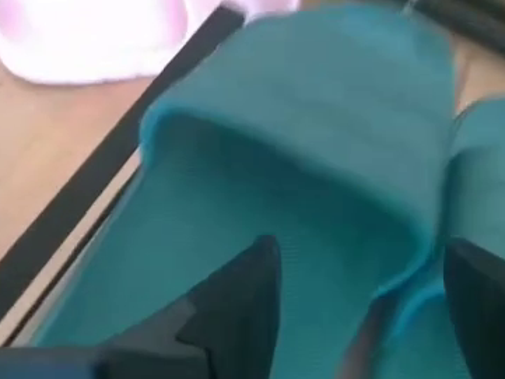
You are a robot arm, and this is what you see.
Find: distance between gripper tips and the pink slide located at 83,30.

14.4 in.

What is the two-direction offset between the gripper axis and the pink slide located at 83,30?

8.0 in to the left; 2.0 in up.

